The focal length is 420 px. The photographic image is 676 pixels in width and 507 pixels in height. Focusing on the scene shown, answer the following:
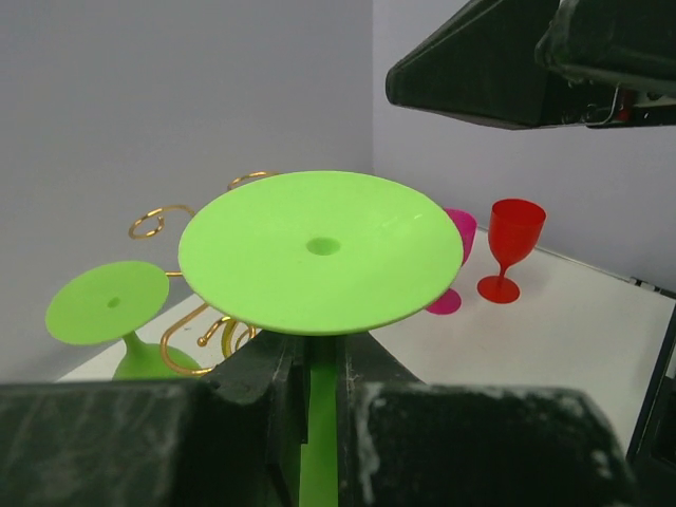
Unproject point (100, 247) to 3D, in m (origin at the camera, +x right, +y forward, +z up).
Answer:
(-0.386, 0.655, 0.016)

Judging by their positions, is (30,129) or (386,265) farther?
(30,129)

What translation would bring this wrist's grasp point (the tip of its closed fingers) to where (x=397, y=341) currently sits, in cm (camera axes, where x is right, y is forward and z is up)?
(9.3, 51.7, -11.9)

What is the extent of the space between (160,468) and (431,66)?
158 millimetres

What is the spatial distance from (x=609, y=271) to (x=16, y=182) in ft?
3.32

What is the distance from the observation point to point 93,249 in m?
0.65

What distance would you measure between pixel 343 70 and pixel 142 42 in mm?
451

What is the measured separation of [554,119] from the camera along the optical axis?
18.1 centimetres

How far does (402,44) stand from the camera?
0.90 m

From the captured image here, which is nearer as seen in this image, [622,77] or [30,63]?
[622,77]

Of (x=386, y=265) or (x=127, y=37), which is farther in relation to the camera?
(x=127, y=37)

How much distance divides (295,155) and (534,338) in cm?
59.4

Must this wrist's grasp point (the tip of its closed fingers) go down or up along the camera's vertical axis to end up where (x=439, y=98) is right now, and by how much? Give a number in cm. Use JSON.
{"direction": "up", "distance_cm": 7.7}

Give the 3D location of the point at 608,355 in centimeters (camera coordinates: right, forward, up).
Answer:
(40.7, 62.5, -14.9)

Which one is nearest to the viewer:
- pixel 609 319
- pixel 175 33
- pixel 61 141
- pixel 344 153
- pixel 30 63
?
pixel 30 63

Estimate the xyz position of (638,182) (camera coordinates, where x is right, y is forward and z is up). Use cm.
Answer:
(52.2, 72.1, 13.3)

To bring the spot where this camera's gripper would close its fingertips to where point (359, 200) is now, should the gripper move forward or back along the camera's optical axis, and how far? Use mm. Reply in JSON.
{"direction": "back", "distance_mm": 22}

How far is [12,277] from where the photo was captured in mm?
575

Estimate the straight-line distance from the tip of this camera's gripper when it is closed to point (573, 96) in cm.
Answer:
13.3

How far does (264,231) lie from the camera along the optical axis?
0.11 meters

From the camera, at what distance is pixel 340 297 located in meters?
0.10

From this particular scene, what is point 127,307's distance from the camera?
0.27 meters

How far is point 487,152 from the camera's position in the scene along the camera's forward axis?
887mm

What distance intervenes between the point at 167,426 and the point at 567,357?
2.316 ft

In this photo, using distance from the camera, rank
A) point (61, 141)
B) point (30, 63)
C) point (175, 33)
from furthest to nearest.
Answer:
point (175, 33) → point (61, 141) → point (30, 63)

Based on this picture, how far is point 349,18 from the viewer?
0.86 meters
